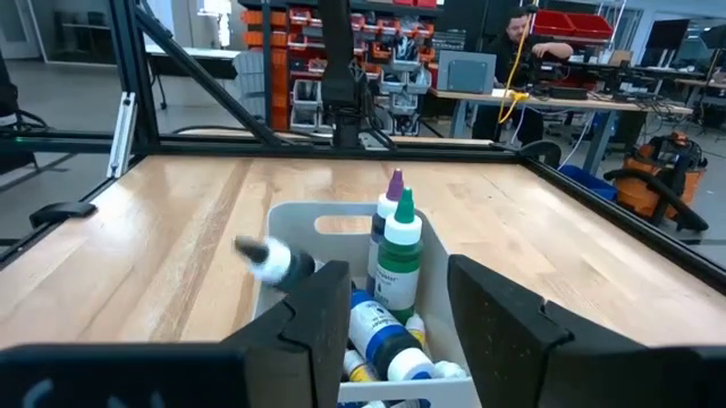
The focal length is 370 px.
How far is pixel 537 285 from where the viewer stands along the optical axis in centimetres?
38.5

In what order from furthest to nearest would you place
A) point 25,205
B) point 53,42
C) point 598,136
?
point 53,42, point 598,136, point 25,205

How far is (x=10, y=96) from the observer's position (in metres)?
0.619

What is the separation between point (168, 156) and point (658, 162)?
9.631 feet

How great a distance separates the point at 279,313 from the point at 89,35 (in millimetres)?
6155

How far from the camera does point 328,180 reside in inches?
23.92

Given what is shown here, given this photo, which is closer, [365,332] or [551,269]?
[365,332]

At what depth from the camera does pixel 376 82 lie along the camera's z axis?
222.8 centimetres

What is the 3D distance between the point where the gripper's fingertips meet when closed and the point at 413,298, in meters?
0.193

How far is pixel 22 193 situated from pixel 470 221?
2.899 meters

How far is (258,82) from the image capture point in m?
2.508

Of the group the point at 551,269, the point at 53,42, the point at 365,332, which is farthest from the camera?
the point at 53,42

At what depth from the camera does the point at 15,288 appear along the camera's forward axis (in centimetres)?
32.4

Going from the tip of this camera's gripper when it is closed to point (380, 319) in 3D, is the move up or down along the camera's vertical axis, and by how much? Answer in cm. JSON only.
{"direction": "down", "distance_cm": 6.1}

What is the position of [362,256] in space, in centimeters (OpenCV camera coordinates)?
(-0.3, 4.7, 34.0)

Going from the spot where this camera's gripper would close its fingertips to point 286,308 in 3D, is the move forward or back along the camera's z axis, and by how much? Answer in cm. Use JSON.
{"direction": "back", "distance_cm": 3.8}

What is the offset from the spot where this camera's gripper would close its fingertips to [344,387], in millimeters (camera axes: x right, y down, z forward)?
(-20, 65, 58)

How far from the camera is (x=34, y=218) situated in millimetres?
431

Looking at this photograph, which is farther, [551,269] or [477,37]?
[477,37]

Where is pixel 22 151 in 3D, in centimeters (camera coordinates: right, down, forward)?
(-59.8, -9.4, 63.4)

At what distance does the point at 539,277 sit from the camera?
39.8 centimetres

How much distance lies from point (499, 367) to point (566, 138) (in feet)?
14.725

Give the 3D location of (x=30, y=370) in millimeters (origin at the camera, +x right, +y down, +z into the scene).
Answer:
(-33, 16, 35)

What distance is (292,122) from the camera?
2303mm

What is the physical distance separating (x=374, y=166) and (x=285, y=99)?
1.934m

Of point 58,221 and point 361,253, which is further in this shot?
point 58,221

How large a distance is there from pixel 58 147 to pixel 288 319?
2.570 feet
